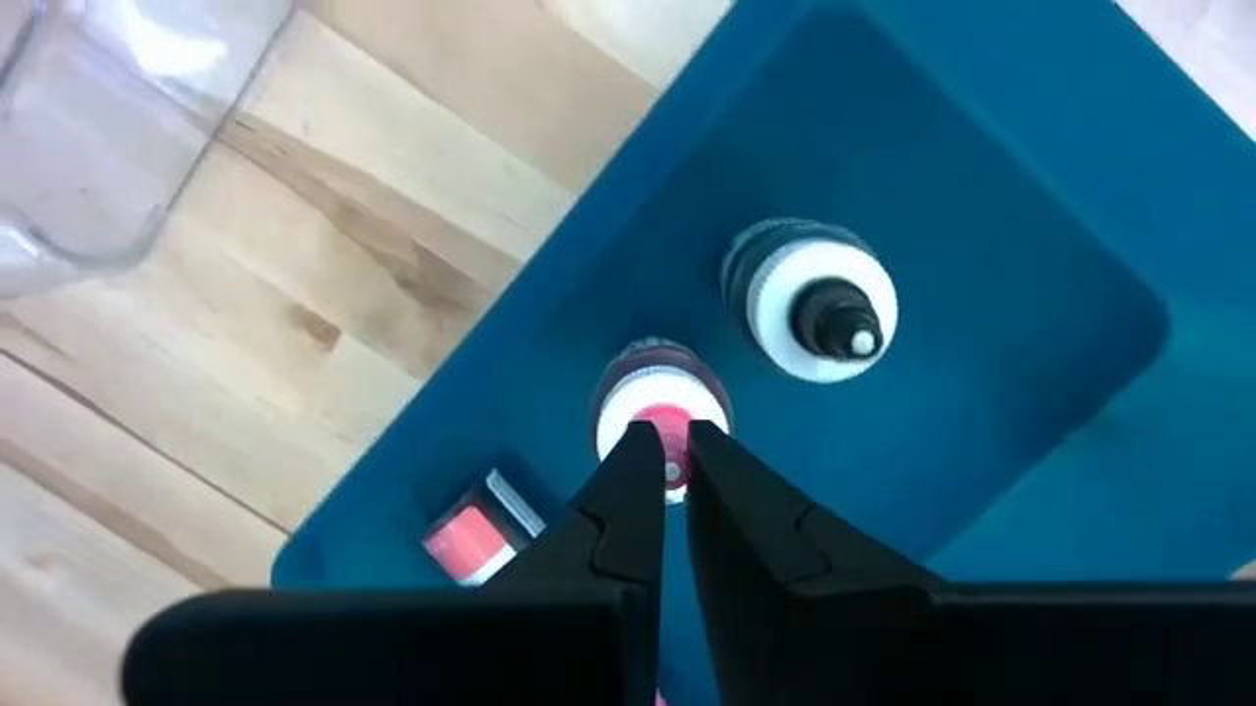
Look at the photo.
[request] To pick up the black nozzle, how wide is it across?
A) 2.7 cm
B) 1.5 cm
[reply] B
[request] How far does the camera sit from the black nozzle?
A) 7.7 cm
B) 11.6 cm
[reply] B
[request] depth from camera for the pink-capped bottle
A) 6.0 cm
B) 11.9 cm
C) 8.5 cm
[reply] B
